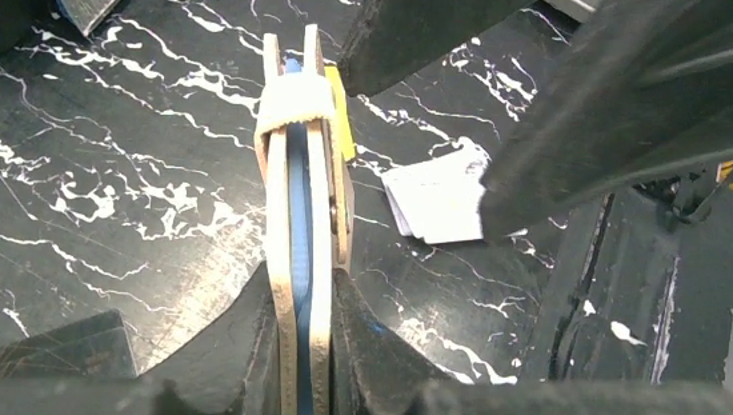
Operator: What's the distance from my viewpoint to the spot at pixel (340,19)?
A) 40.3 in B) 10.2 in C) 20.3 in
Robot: C
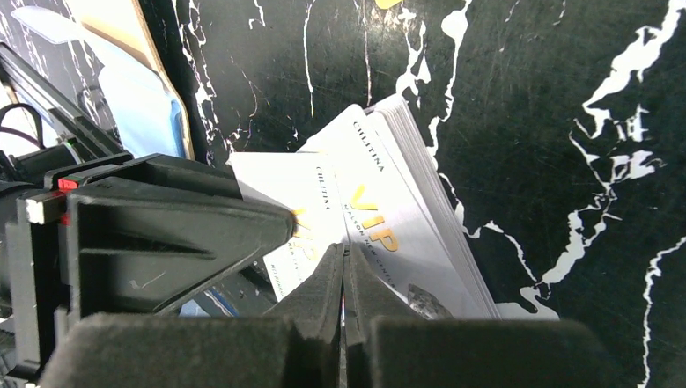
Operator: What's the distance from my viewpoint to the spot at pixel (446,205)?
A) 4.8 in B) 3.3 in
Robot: A
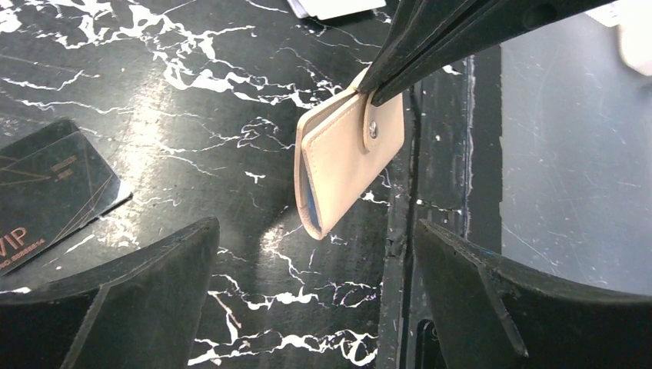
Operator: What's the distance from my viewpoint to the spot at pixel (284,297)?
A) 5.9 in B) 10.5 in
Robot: B
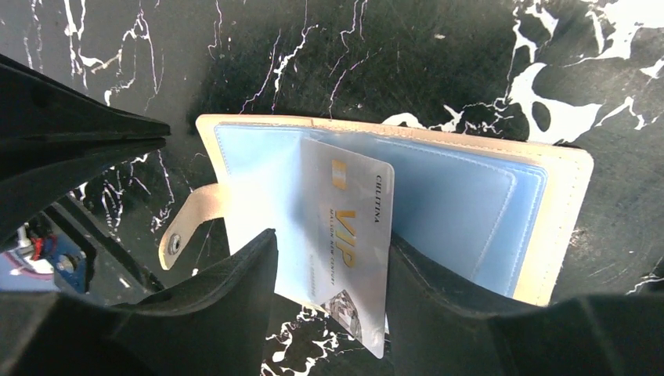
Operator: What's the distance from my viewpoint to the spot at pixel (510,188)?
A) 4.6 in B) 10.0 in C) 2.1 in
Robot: A
